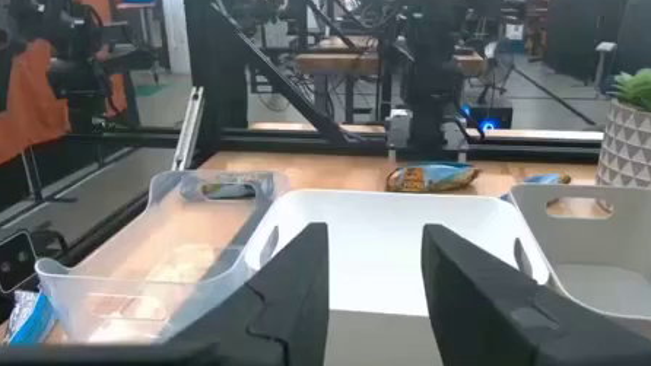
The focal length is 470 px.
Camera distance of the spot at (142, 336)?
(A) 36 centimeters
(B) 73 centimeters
(A)
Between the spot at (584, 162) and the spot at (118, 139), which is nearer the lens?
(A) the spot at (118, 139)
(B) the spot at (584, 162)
(B)
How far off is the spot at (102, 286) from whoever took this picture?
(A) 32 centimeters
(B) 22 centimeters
(A)
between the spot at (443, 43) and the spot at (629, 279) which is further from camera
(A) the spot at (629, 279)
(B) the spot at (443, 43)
(B)
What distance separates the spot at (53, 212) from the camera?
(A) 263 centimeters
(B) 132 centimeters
(A)
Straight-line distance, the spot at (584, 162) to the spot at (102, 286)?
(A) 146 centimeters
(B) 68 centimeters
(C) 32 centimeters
(B)
